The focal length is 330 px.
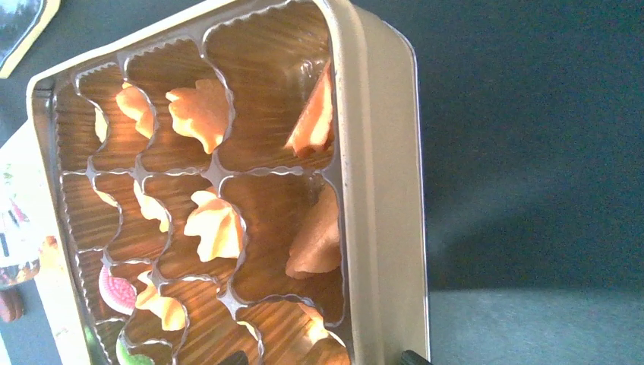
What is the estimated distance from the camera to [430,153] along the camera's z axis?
0.117 metres

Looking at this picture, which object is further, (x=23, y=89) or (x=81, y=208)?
(x=23, y=89)

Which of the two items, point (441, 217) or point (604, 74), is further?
point (441, 217)

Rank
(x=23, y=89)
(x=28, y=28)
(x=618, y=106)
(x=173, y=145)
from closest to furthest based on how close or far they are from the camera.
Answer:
1. (x=618, y=106)
2. (x=173, y=145)
3. (x=28, y=28)
4. (x=23, y=89)

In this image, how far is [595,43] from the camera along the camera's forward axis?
8.8cm

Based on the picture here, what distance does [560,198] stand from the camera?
9.9 centimetres

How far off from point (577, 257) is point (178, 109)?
14.6cm

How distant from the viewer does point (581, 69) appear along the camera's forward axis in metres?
0.091

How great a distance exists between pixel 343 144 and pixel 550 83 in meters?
0.070

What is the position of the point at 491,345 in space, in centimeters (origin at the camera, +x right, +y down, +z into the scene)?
(6.3, 5.9, 11.9)

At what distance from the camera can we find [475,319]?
120mm

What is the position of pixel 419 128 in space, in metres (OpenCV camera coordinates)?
(0.035, -0.019, 0.114)

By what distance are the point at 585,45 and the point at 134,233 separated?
0.592ft

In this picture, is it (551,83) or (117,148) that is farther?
(117,148)

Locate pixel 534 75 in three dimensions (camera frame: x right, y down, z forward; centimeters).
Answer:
(6.4, -3.2, 9.7)

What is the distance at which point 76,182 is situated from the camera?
155mm

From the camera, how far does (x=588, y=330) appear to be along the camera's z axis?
0.102m

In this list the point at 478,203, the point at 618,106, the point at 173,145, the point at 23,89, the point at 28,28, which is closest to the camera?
the point at 618,106

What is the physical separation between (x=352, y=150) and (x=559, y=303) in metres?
0.089

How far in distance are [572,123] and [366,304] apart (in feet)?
0.260

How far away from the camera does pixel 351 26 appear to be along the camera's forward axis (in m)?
0.072

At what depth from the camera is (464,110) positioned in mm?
109
